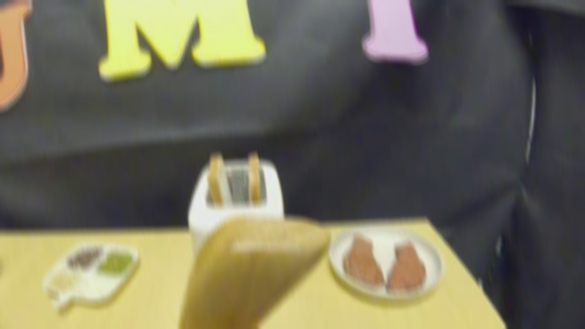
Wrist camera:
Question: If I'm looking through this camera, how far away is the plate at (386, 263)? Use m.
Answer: The camera is 0.529 m from the plate at (386, 263).

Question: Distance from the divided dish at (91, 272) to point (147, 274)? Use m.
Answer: They're about 0.102 m apart.

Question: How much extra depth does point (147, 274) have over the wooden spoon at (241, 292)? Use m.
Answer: Just about 0.412 m.

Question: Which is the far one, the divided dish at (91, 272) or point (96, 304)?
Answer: The divided dish at (91, 272) lies farther out.

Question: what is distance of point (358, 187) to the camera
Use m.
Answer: That's 0.792 m.

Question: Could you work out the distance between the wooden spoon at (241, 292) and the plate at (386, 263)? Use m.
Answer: They're about 0.502 m apart.

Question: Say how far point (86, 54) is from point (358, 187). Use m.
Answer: approx 0.702 m

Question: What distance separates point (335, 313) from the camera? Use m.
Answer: Depth: 0.421 m.

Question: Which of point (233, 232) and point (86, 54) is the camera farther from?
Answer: That's point (86, 54).

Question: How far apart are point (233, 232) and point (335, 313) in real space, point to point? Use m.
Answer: approx 0.406 m

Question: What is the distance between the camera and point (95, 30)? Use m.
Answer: 0.591 m, roughly.

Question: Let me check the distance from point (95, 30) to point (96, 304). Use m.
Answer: About 0.633 m apart.

